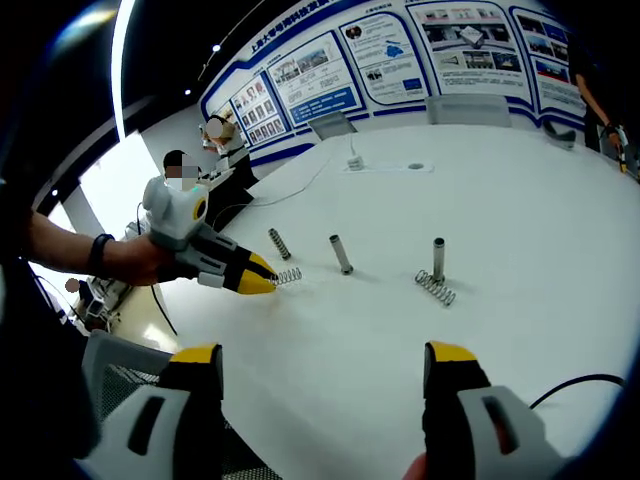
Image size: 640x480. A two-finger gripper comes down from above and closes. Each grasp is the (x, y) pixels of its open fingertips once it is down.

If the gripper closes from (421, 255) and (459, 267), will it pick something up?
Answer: Yes

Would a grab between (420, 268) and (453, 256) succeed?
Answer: Yes

